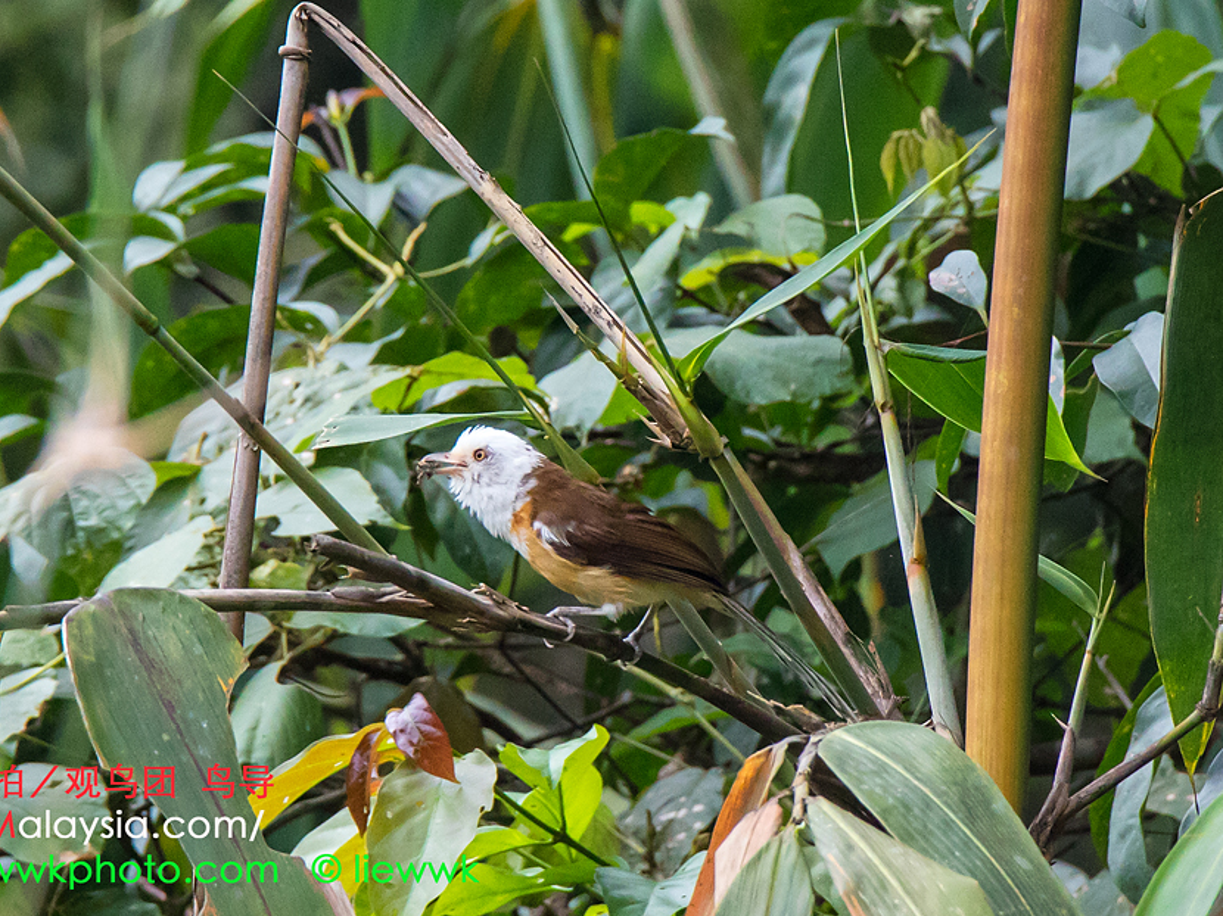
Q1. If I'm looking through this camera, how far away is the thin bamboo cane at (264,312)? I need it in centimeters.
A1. around 76.0 centimeters

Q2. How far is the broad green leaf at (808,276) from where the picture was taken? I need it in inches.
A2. around 26.1 inches

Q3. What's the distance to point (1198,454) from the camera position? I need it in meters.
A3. around 0.676 meters

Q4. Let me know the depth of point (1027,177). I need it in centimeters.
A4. around 65.4 centimeters

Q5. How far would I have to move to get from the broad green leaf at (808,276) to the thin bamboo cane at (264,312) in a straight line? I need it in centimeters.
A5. around 28.3 centimeters

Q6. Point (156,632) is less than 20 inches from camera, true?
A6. no

